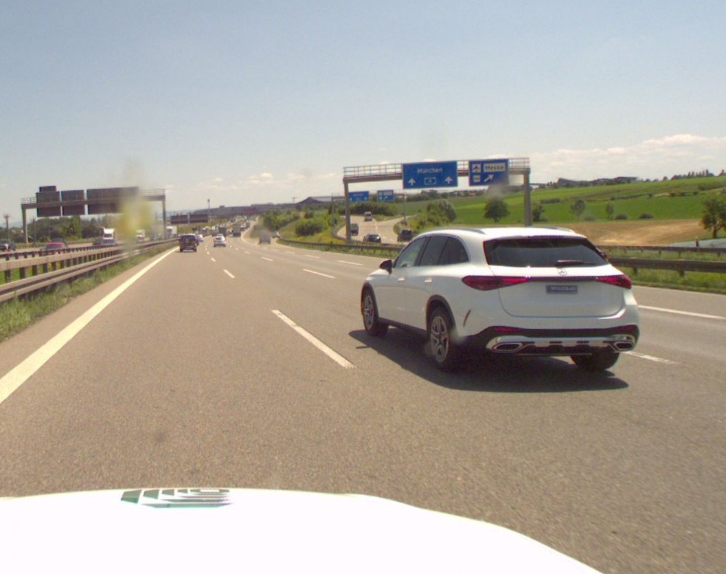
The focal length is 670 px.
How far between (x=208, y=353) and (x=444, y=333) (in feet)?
9.81

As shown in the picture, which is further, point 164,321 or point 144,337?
point 164,321

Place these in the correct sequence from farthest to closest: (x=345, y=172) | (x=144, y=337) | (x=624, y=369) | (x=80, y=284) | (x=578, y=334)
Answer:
(x=345, y=172)
(x=80, y=284)
(x=144, y=337)
(x=624, y=369)
(x=578, y=334)

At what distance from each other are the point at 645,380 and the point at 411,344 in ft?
9.24

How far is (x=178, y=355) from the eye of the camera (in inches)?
342

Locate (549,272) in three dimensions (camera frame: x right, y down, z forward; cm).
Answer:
(151, -15, 655)

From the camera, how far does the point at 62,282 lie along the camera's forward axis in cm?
1952

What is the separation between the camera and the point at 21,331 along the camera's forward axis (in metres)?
10.4

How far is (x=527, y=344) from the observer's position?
6.52 meters

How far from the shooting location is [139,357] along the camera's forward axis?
27.7 ft

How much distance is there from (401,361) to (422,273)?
112cm

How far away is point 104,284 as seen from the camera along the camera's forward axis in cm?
2214

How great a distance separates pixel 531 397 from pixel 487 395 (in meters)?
0.38

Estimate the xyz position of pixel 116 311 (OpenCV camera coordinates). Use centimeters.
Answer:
(-526, 57, 1360)

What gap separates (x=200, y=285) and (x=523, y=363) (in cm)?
1661

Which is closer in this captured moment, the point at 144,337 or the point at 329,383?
the point at 329,383

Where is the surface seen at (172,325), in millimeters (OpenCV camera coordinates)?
(-3416, 712, 11665)

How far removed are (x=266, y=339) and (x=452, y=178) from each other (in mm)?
60808

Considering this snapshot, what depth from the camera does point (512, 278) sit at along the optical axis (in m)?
6.84

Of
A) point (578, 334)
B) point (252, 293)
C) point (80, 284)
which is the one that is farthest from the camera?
point (80, 284)

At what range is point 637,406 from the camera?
22.9 ft

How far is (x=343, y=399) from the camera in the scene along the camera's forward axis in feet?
21.7

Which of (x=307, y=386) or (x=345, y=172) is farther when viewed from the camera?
(x=345, y=172)
